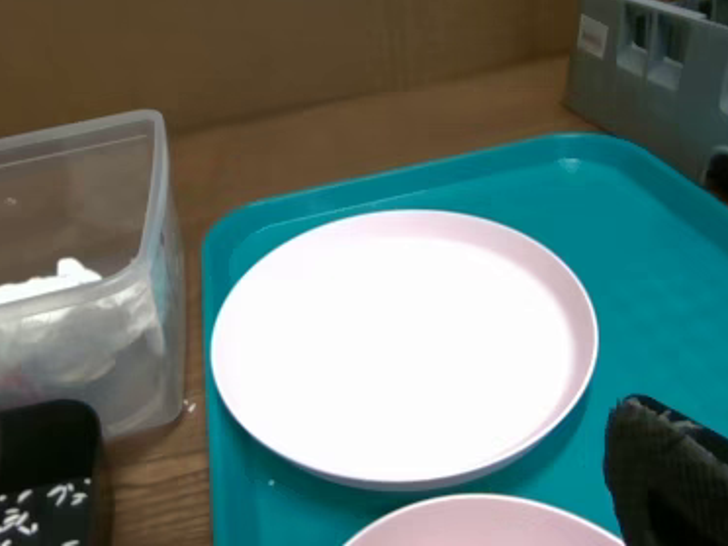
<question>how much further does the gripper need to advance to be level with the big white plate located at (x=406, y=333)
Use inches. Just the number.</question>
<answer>8</answer>
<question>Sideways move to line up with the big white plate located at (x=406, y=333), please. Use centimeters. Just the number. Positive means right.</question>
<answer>5</answer>
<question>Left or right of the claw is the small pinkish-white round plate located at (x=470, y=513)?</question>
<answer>right</answer>
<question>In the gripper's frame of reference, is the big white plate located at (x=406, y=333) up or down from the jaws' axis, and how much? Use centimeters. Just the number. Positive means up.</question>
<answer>-14</answer>
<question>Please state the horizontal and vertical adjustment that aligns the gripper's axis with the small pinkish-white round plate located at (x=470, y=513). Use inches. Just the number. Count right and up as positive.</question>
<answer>2, -4</answer>
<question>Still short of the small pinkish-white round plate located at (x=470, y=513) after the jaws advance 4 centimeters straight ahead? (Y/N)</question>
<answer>Y.</answer>
